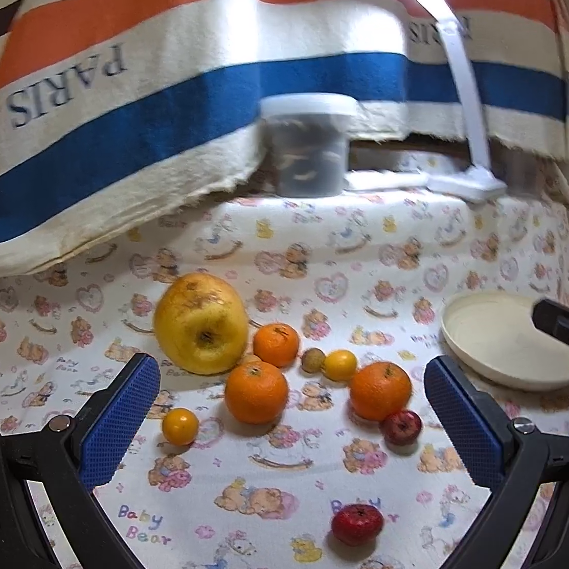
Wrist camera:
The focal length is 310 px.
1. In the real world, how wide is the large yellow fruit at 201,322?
0.083 m
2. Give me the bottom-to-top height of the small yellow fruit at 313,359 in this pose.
0.020 m
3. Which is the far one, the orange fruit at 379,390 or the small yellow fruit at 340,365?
the small yellow fruit
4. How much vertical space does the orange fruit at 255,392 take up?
0.039 m
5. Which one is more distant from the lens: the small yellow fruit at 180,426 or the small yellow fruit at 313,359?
the small yellow fruit at 313,359
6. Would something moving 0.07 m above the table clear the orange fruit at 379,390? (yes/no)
yes
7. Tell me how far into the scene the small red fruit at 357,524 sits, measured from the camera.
0.116 m
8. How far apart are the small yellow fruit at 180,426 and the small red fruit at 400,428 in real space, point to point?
0.151 m
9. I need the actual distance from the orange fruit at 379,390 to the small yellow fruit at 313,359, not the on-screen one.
0.078 m
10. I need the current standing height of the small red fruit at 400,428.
0.020 m
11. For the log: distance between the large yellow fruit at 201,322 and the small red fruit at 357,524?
0.184 m
